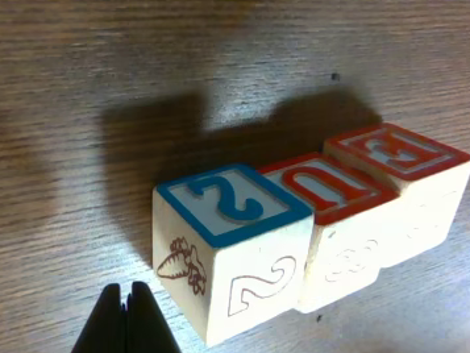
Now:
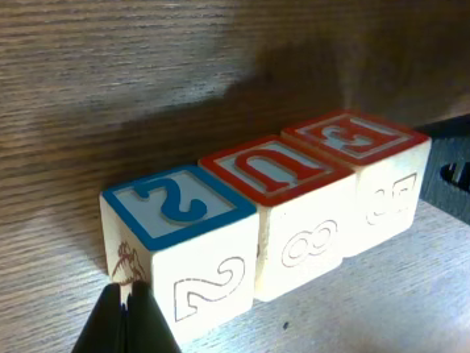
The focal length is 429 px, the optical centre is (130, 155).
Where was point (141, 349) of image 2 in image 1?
on the gripper
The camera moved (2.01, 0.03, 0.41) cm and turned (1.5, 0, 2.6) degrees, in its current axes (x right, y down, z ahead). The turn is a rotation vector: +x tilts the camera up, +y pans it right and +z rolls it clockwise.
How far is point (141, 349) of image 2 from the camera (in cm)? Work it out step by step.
Match in image 1: it moves with the camera, so can't triangulate
Depth by eye ≈ 6.7 cm
